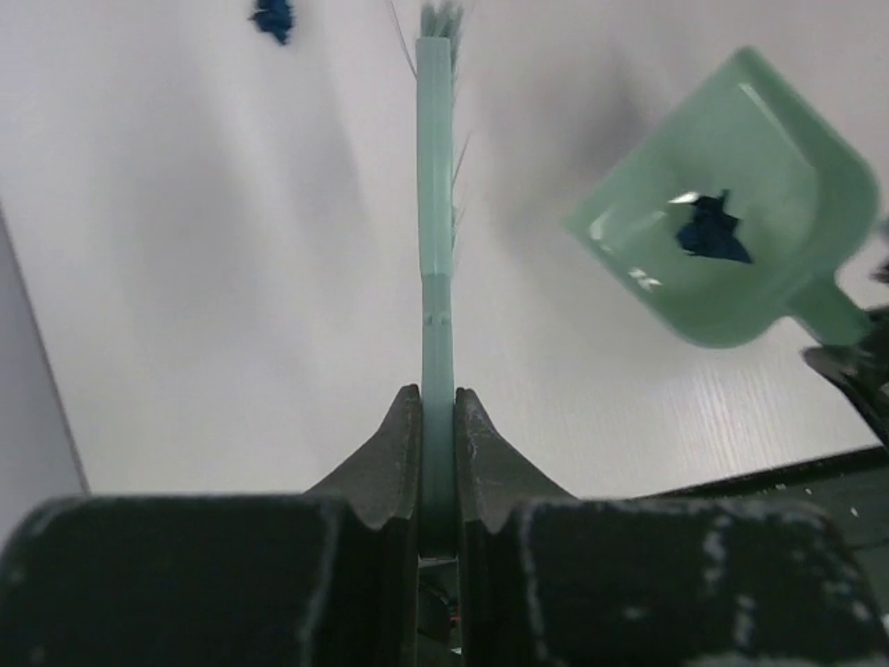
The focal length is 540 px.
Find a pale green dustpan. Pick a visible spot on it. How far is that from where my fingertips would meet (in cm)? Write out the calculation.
Where the fingertips would meet: pixel (442, 402), depth: about 14.9 cm
Pale green dustpan: pixel (745, 135), depth: about 31.8 cm
Forward = object depth - fingertip depth = 31.8 - 14.9 = 16.9 cm
Right of the fingertips: about 17.7 cm
Down from the fingertips: about -13.7 cm
Straight-line distance = sqrt(forward^2 + right^2 + down^2) = sqrt(16.9^2 + 17.7^2 + (-13.7)^2) = 28.0 cm
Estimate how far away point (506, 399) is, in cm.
43.5
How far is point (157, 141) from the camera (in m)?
0.438
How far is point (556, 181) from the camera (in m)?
0.416
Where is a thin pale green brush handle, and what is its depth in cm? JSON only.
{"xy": [434, 49], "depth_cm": 16.1}
